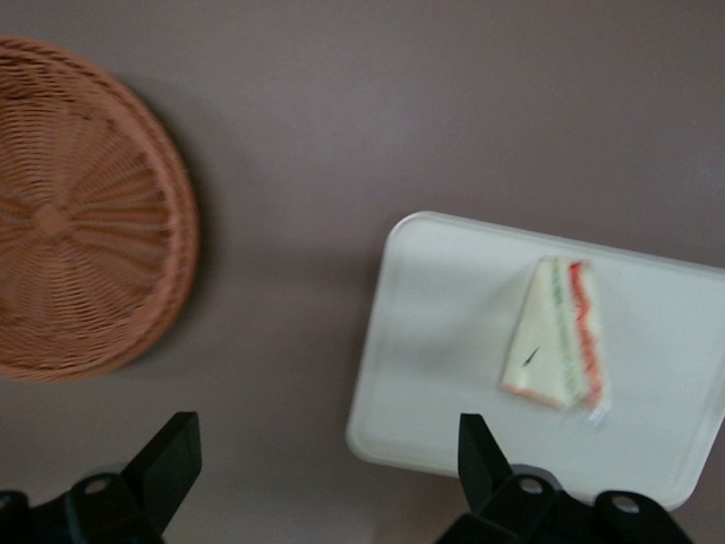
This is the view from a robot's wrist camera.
How far apart are the jaw tips and the cream tray near (431, 341)? No need to be exact.
29 cm
Is the reddish-brown basket near (79, 217) to your left, gripper-wise?
Yep
how far in front of the tool tip is the sandwich near (557, 331), along the approach
No need to be exact.
26 cm
If the gripper moves 60 cm in the direction it points, is it still short of the reddish-brown basket near (79, 217), or not?
Nope
